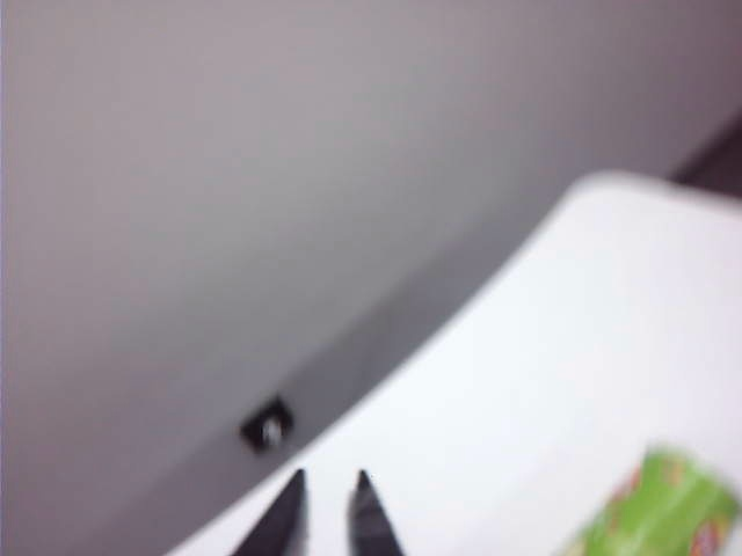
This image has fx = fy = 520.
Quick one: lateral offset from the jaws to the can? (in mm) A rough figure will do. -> 191 right
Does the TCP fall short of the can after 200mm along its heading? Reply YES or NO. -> NO
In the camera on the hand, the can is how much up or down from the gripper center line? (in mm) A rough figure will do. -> 207 down
